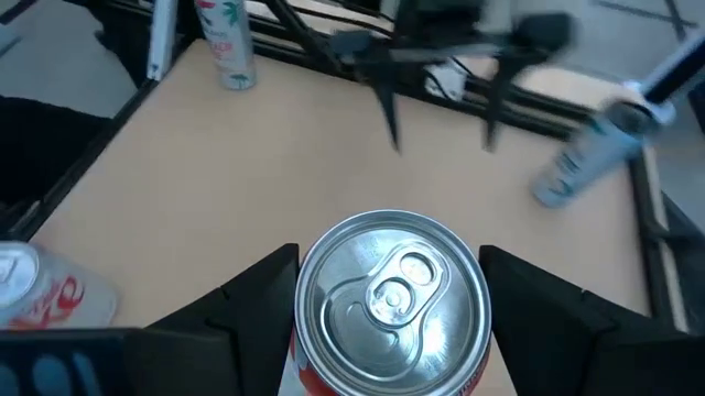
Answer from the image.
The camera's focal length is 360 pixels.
If a level laser beam moves upward across the image from its bottom, which of the white can located at column 224, row 18 or the silver can located at column 392, row 306 does it cross first?
Answer:
the silver can
If a perception system reported the white can located at column 224, row 18's side relative to the gripper in the camera view without error, which side would it report, right or left?
Answer:
left
Tapping the white can located at column 224, row 18 on its right edge sends it which way, toward the centre or away from the centre of the image?
Answer:
away from the centre
